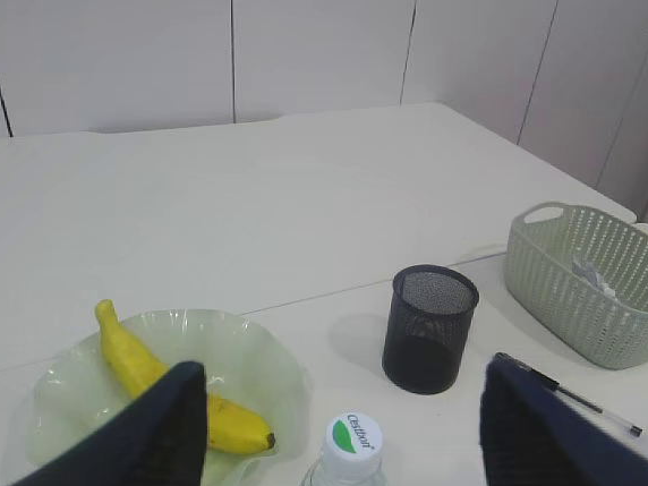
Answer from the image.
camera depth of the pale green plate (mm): 531
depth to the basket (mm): 567
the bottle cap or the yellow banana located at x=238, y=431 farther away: yellow banana
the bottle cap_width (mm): 30
